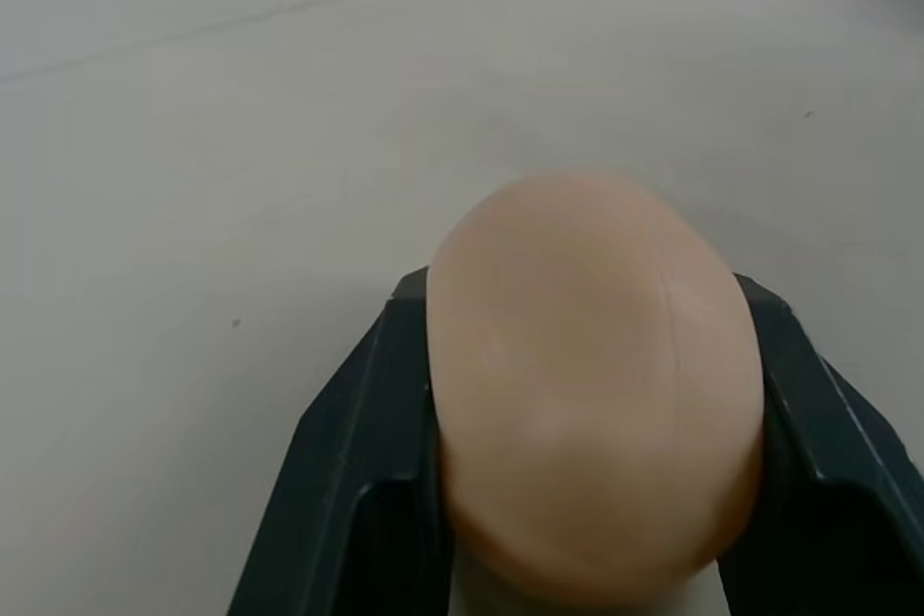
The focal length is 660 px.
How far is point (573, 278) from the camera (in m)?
0.066
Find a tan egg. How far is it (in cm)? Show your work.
Position in the image: (596, 354)
Opposite edges: (575, 175), (621, 604)
Span in the image = √((621 − 575)² + (604 − 175)²) = 431 px
Physical span ≈ 4.3 cm
Distance from the camera = focal length × physical span ÷ span in the image = 660 × 4.3 ÷ 431 = 6.6 cm
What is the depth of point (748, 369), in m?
0.064
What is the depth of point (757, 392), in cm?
6.3
